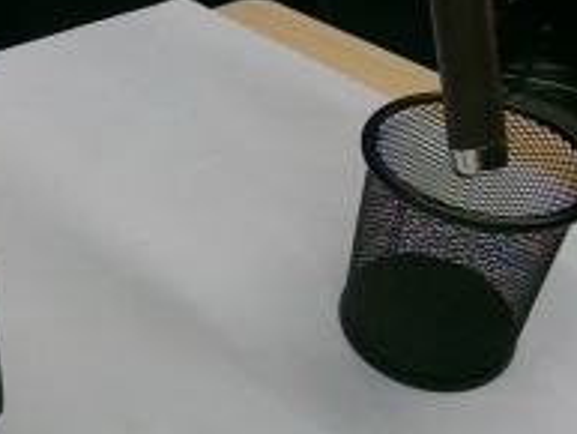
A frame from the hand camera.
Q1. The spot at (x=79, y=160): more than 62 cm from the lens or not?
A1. no

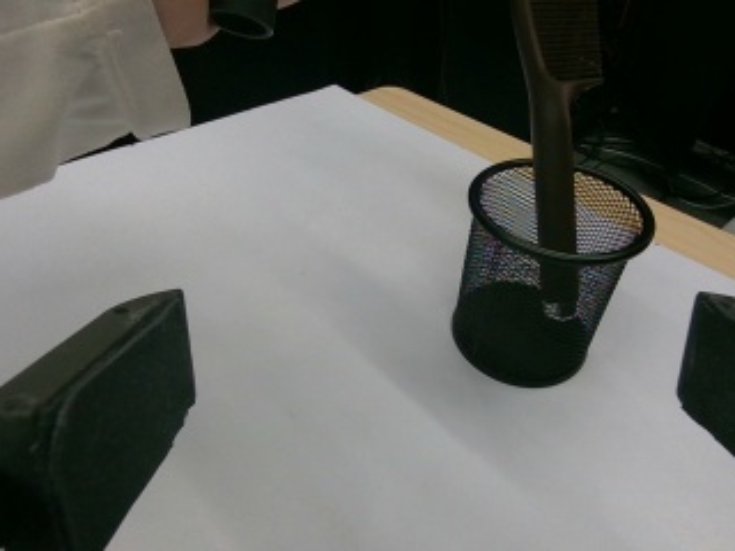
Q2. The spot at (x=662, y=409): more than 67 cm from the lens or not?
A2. no

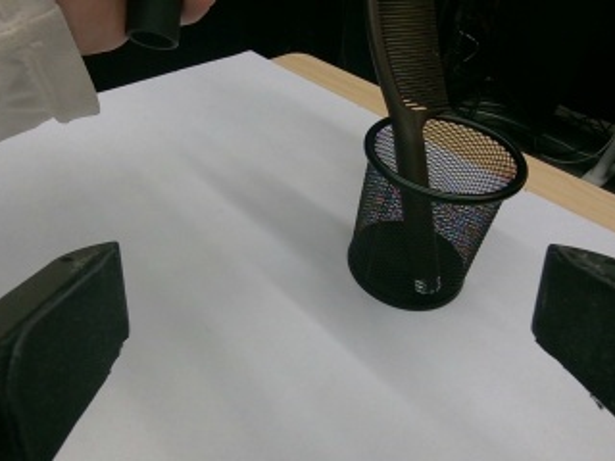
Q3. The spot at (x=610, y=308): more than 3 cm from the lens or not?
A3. yes

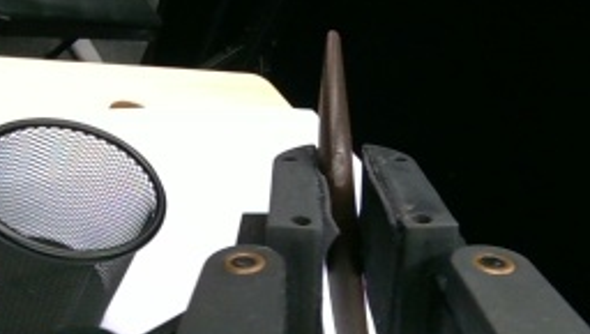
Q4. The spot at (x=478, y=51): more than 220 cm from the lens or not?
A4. no

